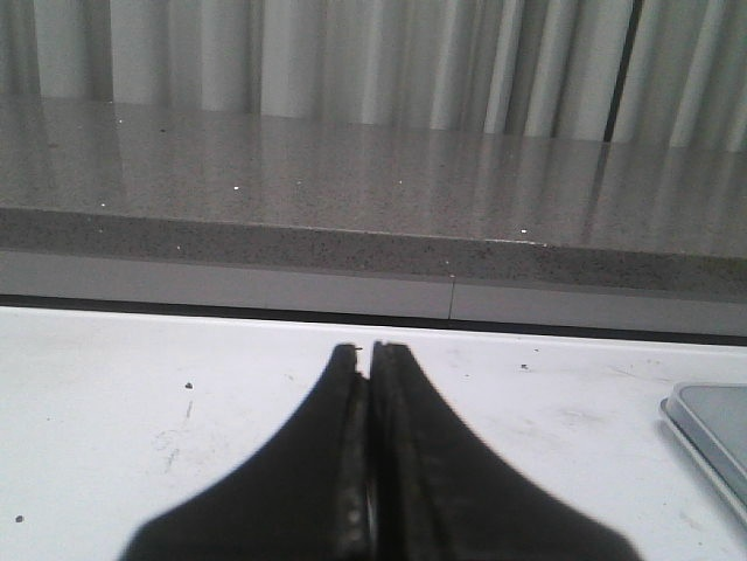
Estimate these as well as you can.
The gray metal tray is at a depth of 39.0 cm.
